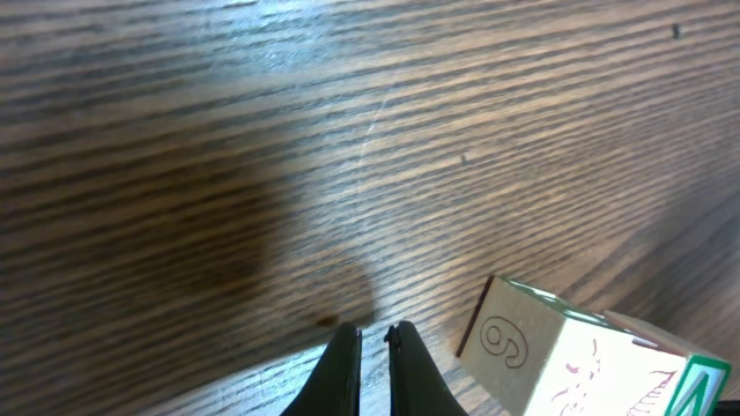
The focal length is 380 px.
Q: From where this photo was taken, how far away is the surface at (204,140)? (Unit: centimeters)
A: 8.0cm
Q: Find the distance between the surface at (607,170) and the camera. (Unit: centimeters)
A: 12.8cm
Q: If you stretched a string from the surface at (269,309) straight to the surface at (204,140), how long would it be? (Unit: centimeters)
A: 4.3cm
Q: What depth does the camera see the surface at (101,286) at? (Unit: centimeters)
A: 7.9cm
